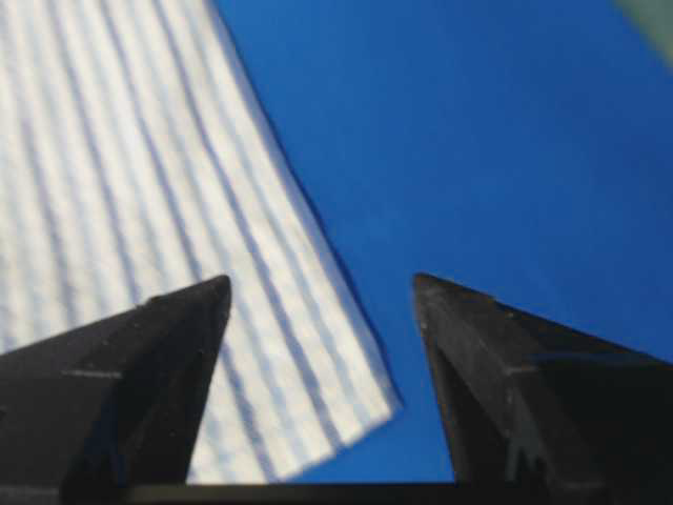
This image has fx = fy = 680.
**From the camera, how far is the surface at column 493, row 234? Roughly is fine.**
Approx. 0.30 m

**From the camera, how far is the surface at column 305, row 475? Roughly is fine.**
Approx. 0.25 m

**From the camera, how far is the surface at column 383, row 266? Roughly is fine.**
Approx. 0.29 m

